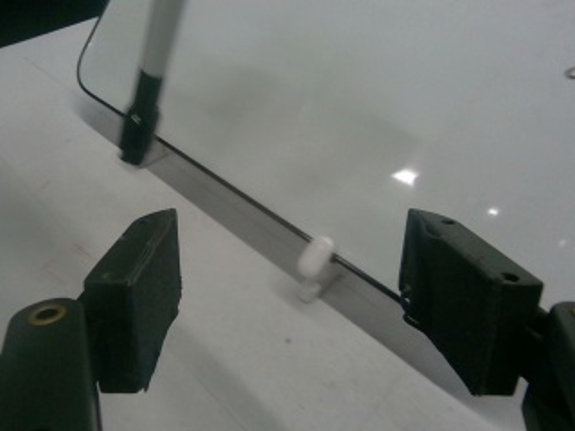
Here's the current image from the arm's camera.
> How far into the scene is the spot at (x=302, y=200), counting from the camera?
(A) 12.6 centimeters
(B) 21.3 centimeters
(B)
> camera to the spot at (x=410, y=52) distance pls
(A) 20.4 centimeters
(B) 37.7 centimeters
(A)
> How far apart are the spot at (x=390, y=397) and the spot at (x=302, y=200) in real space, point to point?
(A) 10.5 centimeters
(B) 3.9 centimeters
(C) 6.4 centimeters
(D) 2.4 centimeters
(A)
